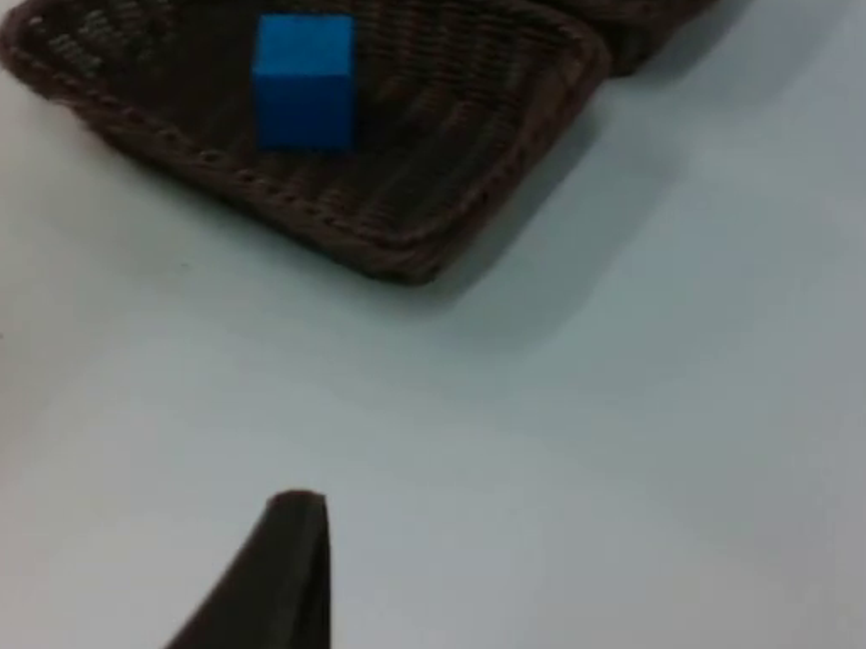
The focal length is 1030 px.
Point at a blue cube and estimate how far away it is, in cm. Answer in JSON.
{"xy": [304, 80], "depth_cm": 52.1}
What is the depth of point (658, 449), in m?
0.444
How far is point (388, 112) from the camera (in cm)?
57.4
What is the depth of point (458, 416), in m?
0.458
